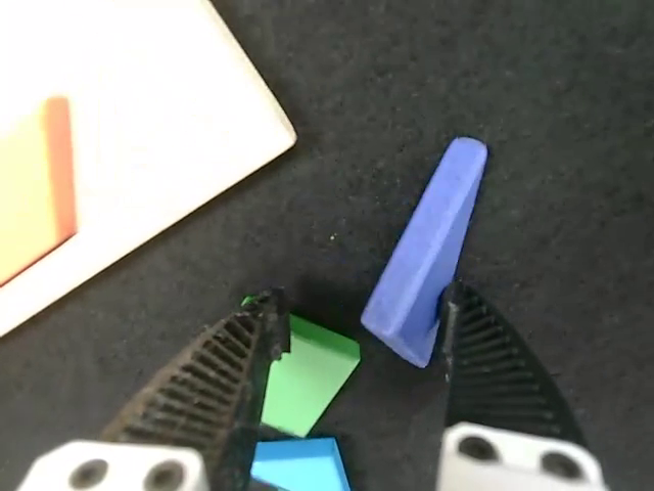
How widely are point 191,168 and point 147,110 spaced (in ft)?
0.051

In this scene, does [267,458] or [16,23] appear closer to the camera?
[16,23]

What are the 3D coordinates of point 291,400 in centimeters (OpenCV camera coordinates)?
(-0.9, 4.7, 13.6)

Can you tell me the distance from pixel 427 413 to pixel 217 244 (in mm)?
87

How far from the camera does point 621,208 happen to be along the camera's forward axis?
0.116m

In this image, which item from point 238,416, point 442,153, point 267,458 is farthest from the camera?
point 267,458

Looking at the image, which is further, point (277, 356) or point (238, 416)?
point (277, 356)

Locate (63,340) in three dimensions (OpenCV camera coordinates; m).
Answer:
(-0.077, 0.030, 0.140)

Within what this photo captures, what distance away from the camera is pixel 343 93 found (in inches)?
4.12

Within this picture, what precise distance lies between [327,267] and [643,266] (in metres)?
0.084

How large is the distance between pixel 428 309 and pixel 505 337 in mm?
19

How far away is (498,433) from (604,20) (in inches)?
3.36

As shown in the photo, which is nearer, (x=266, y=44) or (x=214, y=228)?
(x=266, y=44)

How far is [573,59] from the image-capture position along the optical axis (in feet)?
0.329

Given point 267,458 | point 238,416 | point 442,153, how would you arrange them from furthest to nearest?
point 267,458, point 442,153, point 238,416

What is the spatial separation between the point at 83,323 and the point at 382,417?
9.7 centimetres

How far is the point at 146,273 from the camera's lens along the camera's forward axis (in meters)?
0.128

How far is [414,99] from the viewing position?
0.105 m

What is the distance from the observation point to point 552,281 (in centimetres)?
12.6

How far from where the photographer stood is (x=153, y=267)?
5.01 inches

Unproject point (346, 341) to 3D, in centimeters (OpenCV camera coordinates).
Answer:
(0.7, 2.9, 13.3)

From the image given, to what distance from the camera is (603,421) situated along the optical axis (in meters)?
0.150

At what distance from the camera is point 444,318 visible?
0.372 feet
